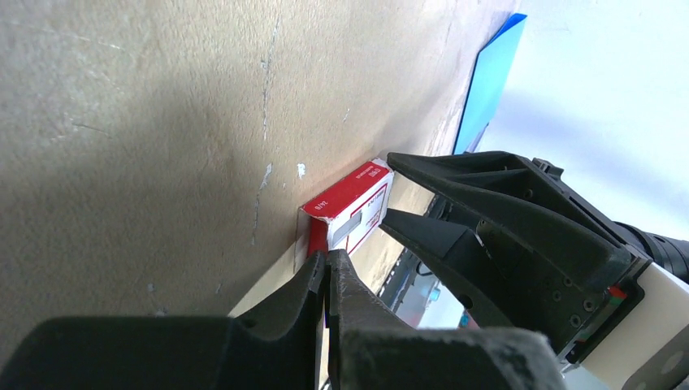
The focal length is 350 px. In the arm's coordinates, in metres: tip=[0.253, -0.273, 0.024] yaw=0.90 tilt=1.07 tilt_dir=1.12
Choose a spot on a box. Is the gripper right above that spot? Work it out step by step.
Box: at (345, 211)
Where the gripper would land: (295, 242)
Offset right in the picture ≈ 0.016 m
Offset up in the picture ≈ 0.013 m
Picture right, in the arm's axes = (cos(yaw), sin(yaw)) = (cos(0.90), sin(0.90)) = (0.622, 0.783)
Picture up, in the arm's axes = (-sin(yaw), cos(yaw)) = (-0.783, 0.622)
Move = offset right × picture right + offset up × picture up = 0.016 × (0.622, 0.783) + 0.013 × (-0.783, 0.622) = (0.000, 0.021) m
Target = tip + move = (0.253, -0.273) + (0.000, 0.021) = (0.253, -0.252) m
Distance to move = √(0.000² + 0.021²) = 0.021 m
Lined up (within 0.02 m)? 0.021 ≥ 0.02, so no
